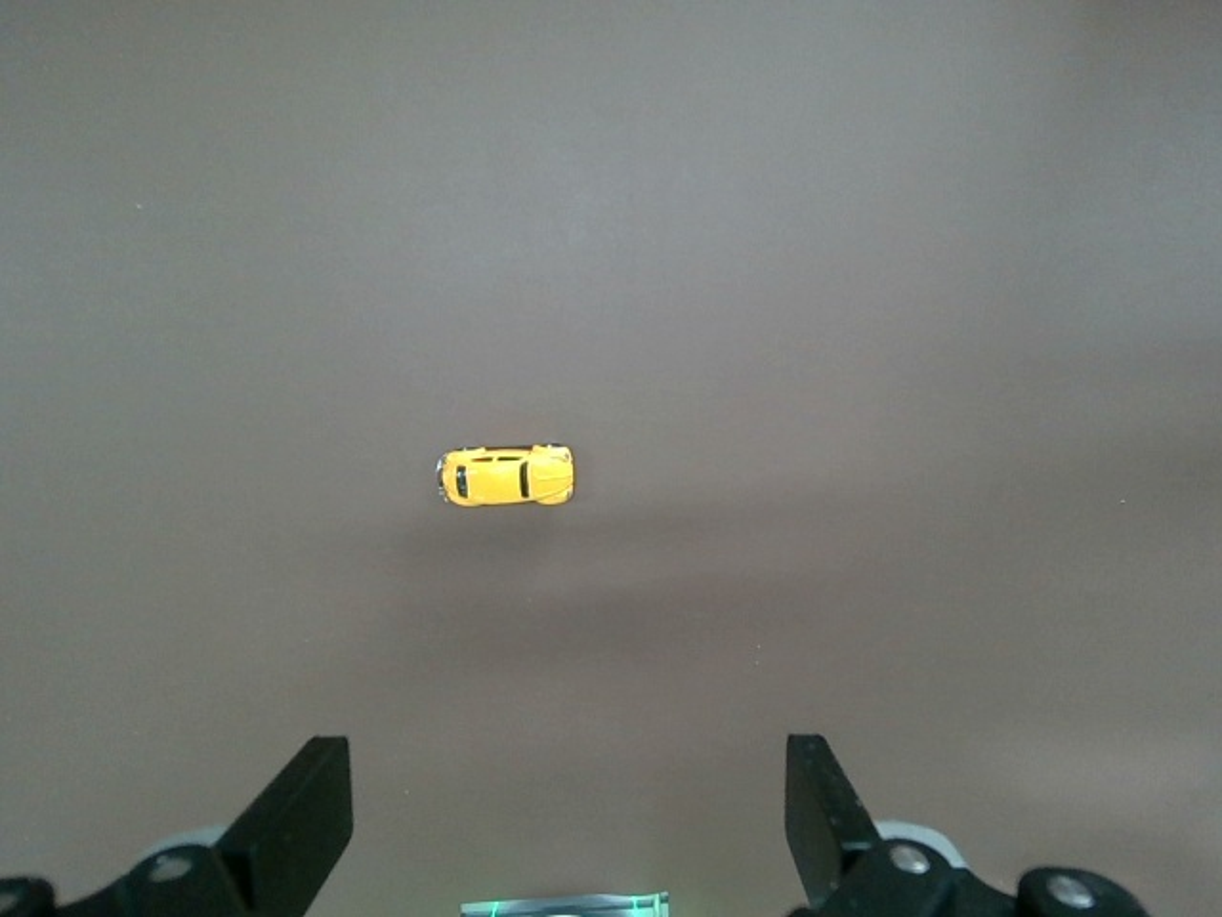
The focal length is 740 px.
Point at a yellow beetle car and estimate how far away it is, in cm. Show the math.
Position in the image: (478, 476)
Edge pixels: (438, 474), (573, 474)
Size in pixels = 573 − 438 = 135 px
Actual size ≈ 10.9 cm
Depth = focal length × actual size / size in pixels = 740 × 10.9 / 135 = 59.7 cm
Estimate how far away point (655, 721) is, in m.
0.663
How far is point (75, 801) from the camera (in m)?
0.659
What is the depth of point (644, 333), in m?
0.601
